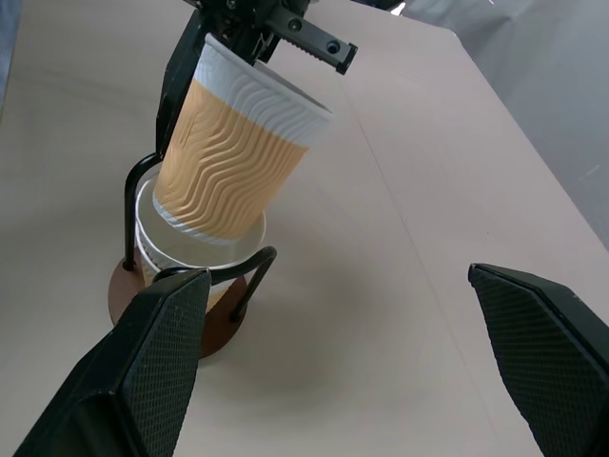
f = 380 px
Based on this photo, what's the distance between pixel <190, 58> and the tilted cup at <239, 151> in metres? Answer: 0.053 meters
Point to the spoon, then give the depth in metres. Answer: not in frame
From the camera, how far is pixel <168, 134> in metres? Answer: 0.190 meters
